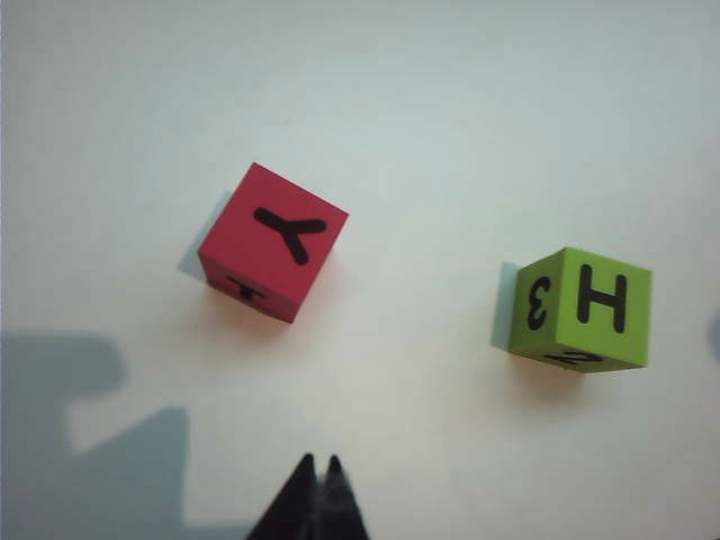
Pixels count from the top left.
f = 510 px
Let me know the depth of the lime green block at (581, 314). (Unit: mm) 252 mm
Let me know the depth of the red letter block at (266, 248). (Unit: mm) 224 mm
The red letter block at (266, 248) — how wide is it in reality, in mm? 49 mm
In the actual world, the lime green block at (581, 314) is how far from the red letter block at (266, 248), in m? 0.155 m
